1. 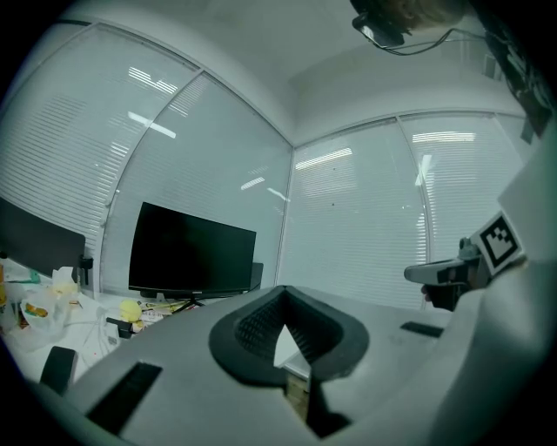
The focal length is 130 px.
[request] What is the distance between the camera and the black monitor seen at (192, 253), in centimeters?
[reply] About 53.5 cm from the camera.
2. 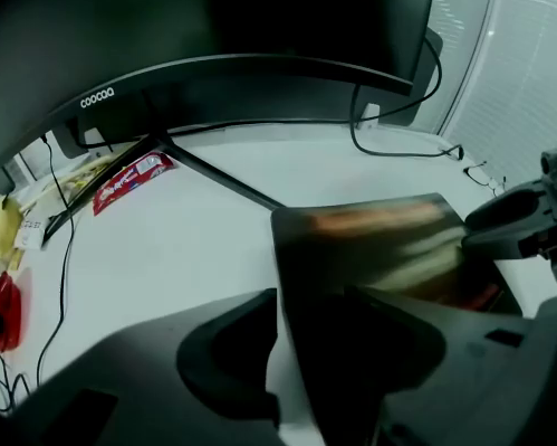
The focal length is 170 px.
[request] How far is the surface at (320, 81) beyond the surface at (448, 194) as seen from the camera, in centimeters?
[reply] My estimate is 4.9 cm.
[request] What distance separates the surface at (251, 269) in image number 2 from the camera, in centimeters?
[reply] Close to 12.7 cm.
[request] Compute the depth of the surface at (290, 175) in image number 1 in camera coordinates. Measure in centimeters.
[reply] That's 143.1 cm.
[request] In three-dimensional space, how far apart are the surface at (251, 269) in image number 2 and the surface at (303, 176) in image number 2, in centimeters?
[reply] Around 12.0 cm, point to point.
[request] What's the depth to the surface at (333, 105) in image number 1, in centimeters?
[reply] Estimated at 129.2 cm.
